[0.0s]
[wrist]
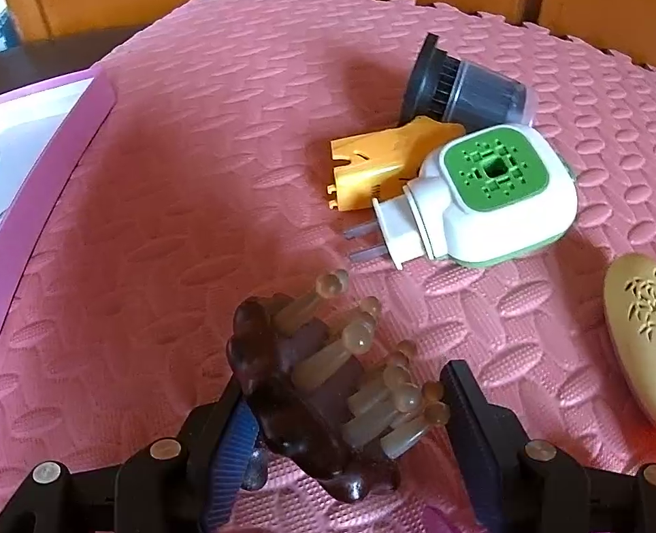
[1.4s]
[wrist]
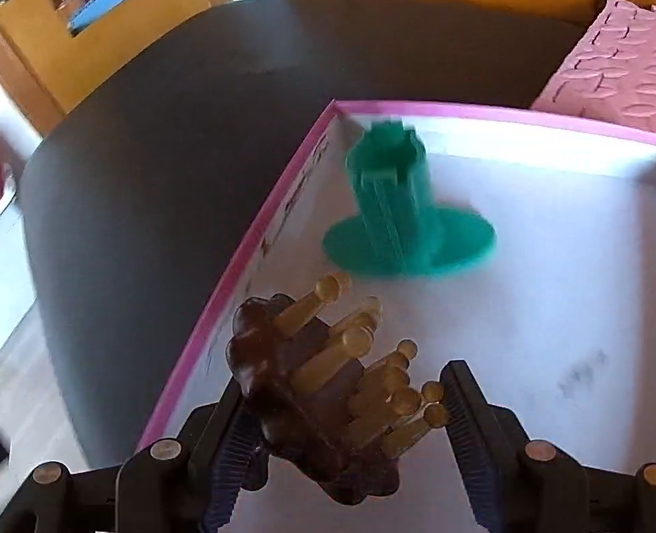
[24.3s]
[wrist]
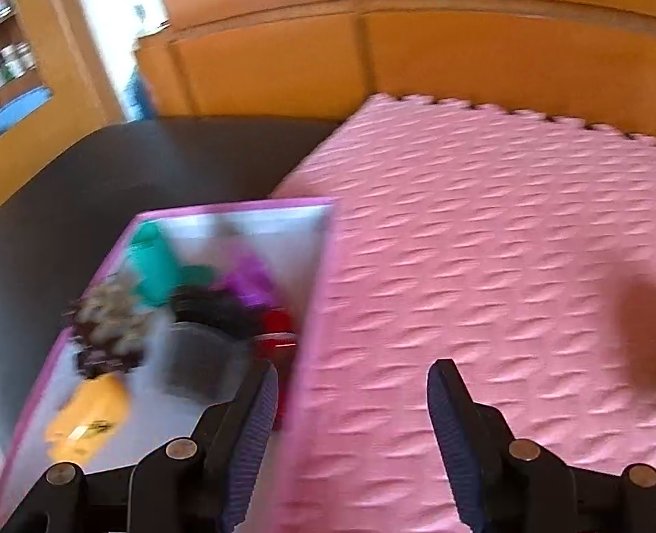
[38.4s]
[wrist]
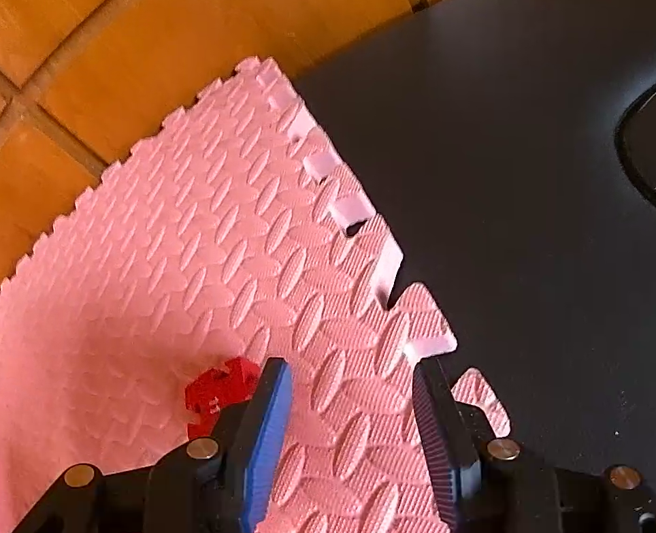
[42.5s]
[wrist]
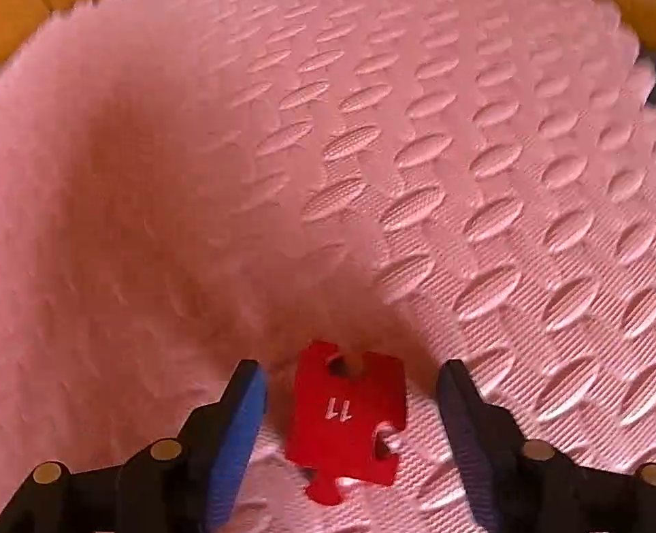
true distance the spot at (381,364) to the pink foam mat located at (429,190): 8 cm.
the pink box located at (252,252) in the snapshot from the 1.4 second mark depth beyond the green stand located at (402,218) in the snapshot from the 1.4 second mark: 3 cm.
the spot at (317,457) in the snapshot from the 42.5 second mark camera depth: 10 cm.
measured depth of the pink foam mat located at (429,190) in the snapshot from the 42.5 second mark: 16 cm.
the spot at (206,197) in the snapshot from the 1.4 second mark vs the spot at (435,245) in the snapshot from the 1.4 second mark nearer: The spot at (435,245) in the snapshot from the 1.4 second mark.
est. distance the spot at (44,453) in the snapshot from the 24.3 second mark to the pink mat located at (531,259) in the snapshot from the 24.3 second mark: 37 cm.
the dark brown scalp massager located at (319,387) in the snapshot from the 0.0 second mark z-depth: 9 cm.
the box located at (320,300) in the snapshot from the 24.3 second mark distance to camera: 25 cm.
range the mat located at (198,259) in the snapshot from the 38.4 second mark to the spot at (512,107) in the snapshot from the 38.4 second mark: 21 cm.
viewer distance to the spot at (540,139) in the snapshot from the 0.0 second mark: 14 cm.
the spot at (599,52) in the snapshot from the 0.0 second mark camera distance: 30 cm.
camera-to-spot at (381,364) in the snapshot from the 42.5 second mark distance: 12 cm.
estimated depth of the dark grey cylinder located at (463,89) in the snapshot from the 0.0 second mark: 18 cm.
